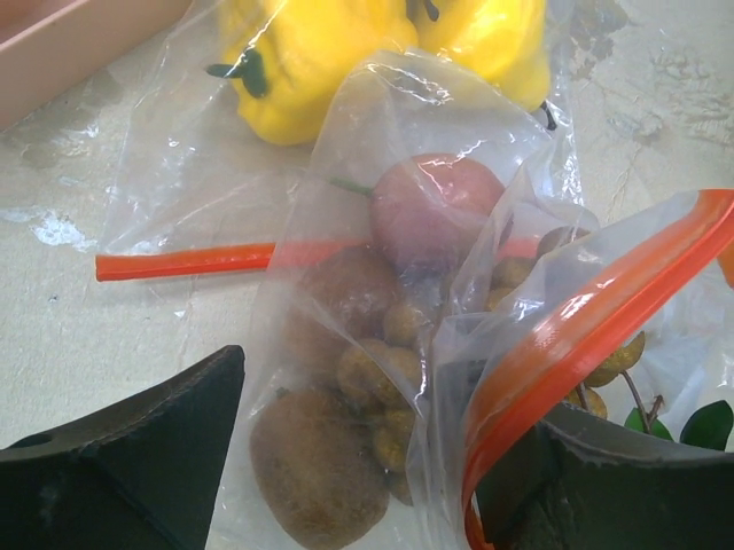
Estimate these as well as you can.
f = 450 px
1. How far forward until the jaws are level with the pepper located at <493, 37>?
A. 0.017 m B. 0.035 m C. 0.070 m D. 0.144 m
D
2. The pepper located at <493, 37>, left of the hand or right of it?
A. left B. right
B
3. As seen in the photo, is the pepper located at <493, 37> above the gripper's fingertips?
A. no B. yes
B
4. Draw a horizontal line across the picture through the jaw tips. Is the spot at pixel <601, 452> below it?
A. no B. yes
B
